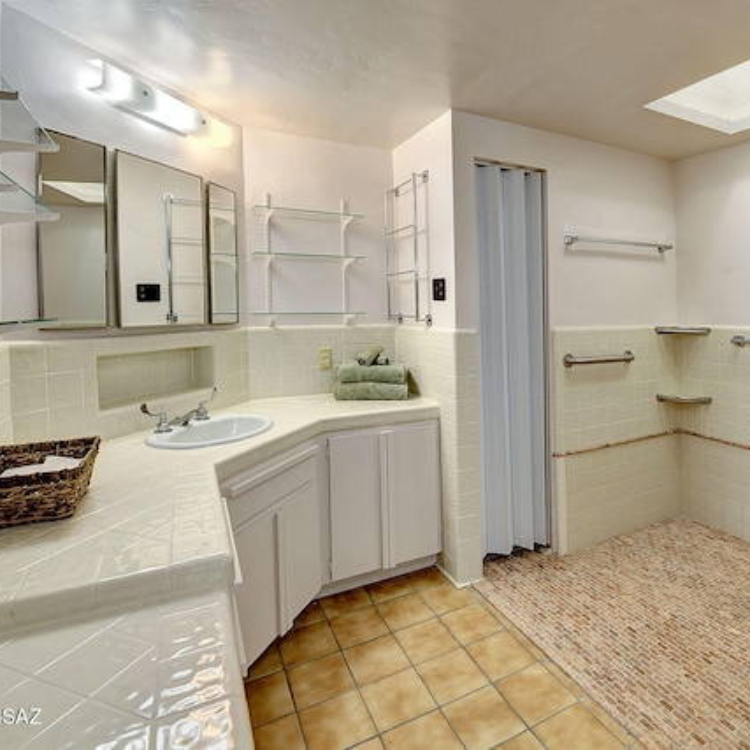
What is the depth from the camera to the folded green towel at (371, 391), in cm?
258.8
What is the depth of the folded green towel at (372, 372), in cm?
260.4
